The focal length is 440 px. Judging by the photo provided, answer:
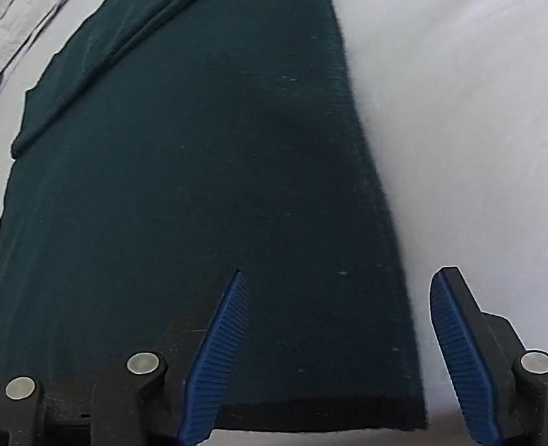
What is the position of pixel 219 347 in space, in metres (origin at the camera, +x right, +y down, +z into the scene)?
(-0.013, 0.029, 0.099)

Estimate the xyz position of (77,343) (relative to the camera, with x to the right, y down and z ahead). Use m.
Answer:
(-0.156, 0.095, 0.312)

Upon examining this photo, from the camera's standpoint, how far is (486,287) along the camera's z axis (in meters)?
0.156

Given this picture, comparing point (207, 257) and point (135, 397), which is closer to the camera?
point (135, 397)

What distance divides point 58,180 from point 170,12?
209 millimetres

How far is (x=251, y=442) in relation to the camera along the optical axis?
196 millimetres

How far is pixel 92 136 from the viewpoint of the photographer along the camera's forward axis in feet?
1.346

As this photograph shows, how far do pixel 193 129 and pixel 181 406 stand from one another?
0.247 metres

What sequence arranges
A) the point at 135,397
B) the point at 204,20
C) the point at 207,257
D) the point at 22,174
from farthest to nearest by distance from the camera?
1. the point at 22,174
2. the point at 204,20
3. the point at 207,257
4. the point at 135,397

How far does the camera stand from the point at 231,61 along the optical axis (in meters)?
0.301

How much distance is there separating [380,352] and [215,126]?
0.182 meters

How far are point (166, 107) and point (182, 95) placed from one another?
18 mm

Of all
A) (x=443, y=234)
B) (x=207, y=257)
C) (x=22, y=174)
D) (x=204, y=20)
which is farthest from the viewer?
(x=22, y=174)

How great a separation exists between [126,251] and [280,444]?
0.579 ft

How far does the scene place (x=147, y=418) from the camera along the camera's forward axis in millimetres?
74

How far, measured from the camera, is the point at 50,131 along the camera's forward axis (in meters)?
0.519

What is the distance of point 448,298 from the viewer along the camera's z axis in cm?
10.1

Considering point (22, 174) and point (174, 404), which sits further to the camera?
point (22, 174)

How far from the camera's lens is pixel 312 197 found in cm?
21.9

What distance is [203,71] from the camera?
31.9 cm

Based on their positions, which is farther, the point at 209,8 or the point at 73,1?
the point at 73,1

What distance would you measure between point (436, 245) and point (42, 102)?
2.032ft

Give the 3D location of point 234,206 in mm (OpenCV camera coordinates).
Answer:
(-23, -9, 250)
